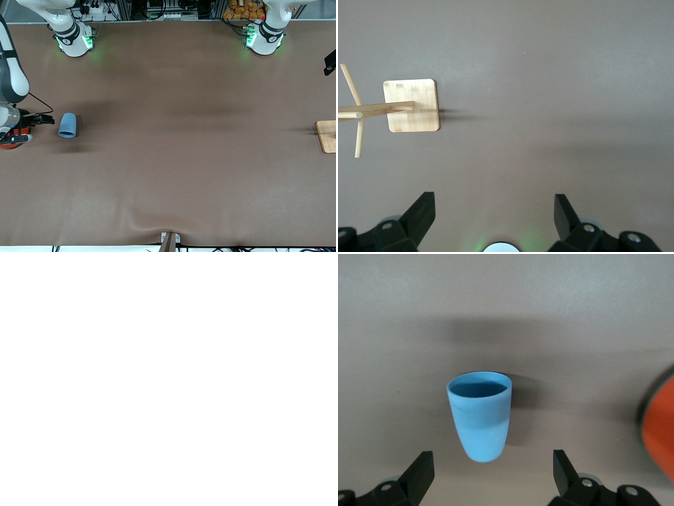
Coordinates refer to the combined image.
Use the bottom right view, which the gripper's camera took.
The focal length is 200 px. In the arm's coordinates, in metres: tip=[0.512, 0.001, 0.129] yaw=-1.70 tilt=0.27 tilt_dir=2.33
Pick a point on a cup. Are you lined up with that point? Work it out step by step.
Cup: at (481, 413)
Spot straight below the gripper: (511, 404)
Offset right in the picture ≈ -0.029 m
Offset up in the picture ≈ 0.000 m
Picture right, in the arm's axes = (cos(yaw), sin(yaw)) = (cos(-1.70), sin(-1.70)) = (-0.129, -0.992)
Picture up, in the arm's axes = (-sin(yaw), cos(yaw)) = (0.992, -0.129)
Move = offset right × picture right + offset up × picture up = -0.029 × (-0.129, -0.992) + 0.000 × (0.992, -0.129) = (0.004, 0.029) m
Goal = tip + move = (0.512, 0.001) + (0.004, 0.029) = (0.516, 0.030) m
Distance to move = √(0.004² + 0.029²) = 0.029 m
Lined up (within 0.02 m)? 0.029 ≥ 0.02, so no
